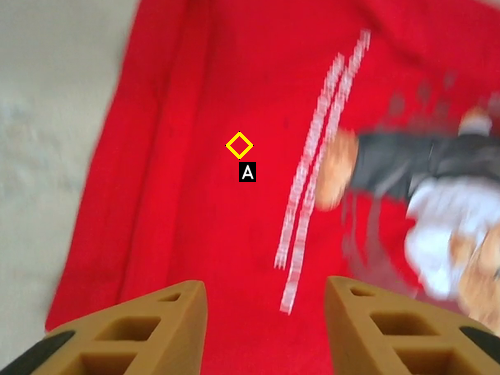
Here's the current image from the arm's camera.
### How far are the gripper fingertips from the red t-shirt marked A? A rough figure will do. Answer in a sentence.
Measured from the fingertips, the red t-shirt marked A is 146 mm away.

